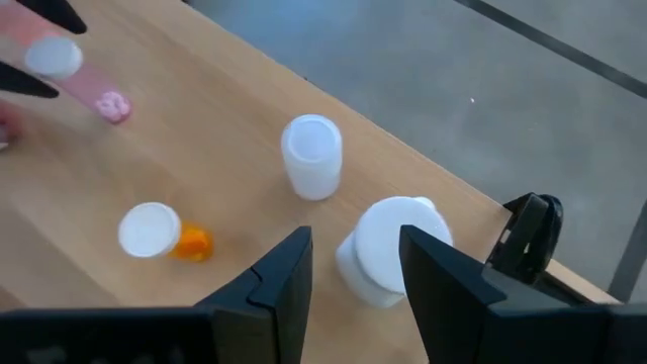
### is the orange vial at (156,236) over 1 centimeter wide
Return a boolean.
True

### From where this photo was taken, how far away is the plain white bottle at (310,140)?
16.9 centimeters

